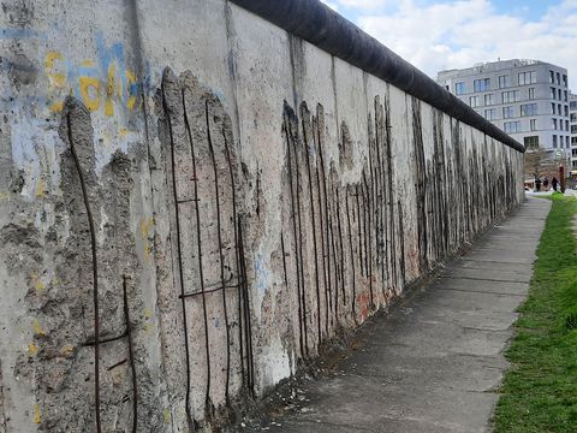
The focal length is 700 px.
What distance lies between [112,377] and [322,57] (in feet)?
11.0

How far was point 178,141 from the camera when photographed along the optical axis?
135 inches

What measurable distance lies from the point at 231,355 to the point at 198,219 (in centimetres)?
80

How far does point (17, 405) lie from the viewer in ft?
7.97

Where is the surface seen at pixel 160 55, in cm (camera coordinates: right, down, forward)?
(-59, -74, 327)

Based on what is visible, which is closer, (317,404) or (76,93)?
(76,93)

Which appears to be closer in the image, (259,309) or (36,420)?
(36,420)

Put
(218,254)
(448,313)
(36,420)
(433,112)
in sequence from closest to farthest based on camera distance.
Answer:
(36,420), (218,254), (448,313), (433,112)

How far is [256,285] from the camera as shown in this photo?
164 inches

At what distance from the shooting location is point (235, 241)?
155 inches

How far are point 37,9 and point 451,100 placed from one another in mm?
8881

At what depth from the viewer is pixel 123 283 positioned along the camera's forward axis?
296 cm

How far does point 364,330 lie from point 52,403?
379cm

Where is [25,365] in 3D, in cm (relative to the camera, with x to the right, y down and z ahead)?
(-91, 51, 247)

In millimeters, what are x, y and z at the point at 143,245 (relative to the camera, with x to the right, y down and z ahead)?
(-634, 129, 3108)

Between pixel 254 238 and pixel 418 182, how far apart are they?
4.84m

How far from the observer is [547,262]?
10.3 metres

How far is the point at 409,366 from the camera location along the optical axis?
5123 millimetres

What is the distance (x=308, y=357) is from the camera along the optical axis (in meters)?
4.85

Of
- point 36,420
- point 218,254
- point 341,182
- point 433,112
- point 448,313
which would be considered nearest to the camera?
point 36,420

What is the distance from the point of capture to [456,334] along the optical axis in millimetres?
6083

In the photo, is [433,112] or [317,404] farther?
[433,112]

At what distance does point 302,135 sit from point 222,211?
138 cm
